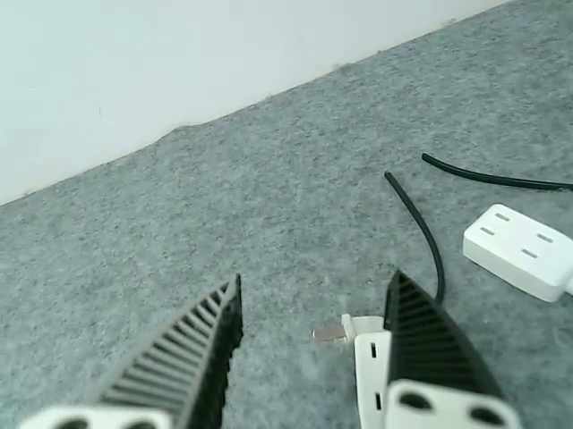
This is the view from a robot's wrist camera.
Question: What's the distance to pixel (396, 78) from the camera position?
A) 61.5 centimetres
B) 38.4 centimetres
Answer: B

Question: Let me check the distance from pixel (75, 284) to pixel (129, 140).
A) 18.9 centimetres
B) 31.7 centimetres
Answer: A

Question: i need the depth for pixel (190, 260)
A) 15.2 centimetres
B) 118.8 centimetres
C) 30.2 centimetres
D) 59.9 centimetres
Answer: C

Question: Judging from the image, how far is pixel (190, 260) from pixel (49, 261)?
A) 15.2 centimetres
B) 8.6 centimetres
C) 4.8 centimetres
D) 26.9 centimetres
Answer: A

